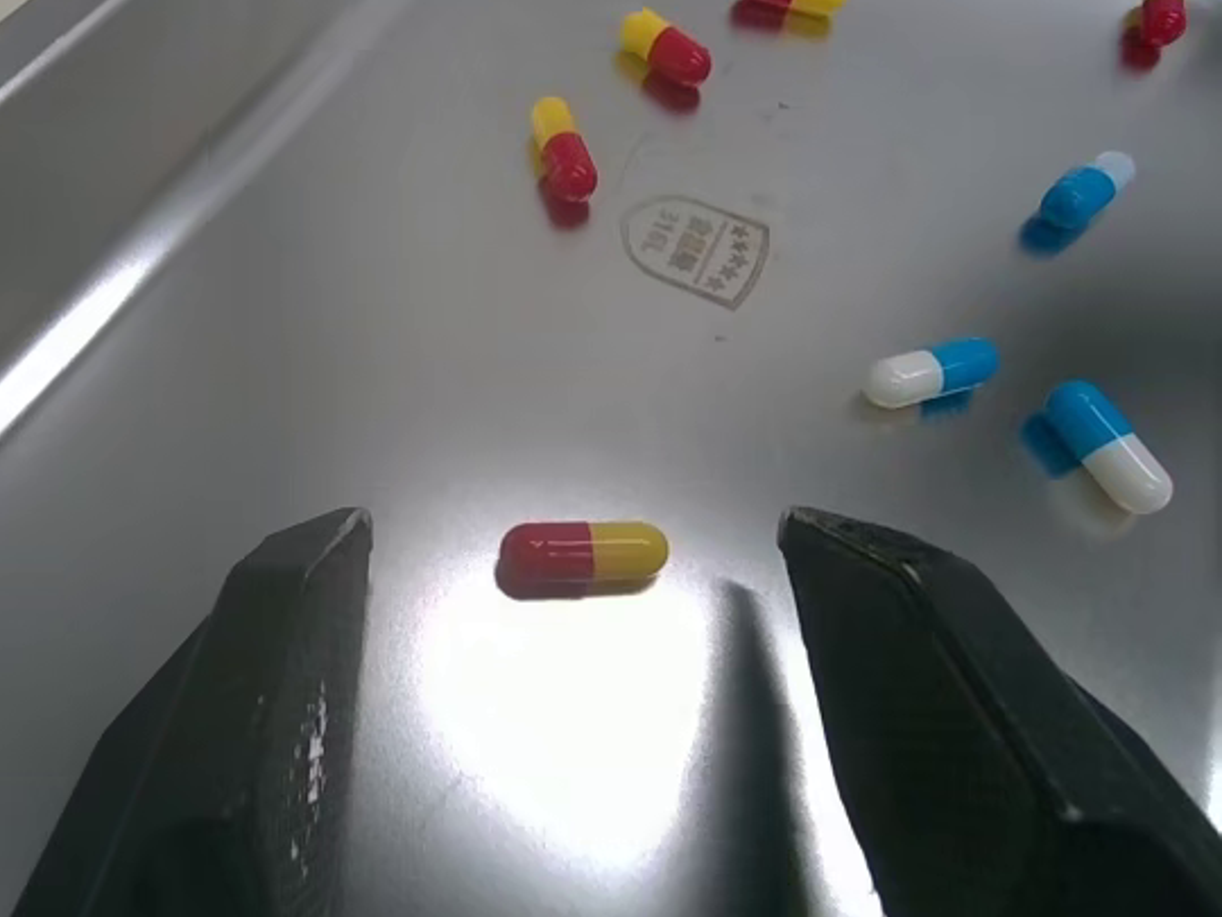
To slide the blue-white capsule at [1094, 429] toward the centre of the photo, which side of it should you push on, right or left?
right
To slide the blue-white capsule at [1094, 429] away from the centre of the photo, which side of it should I push, left or right?
left
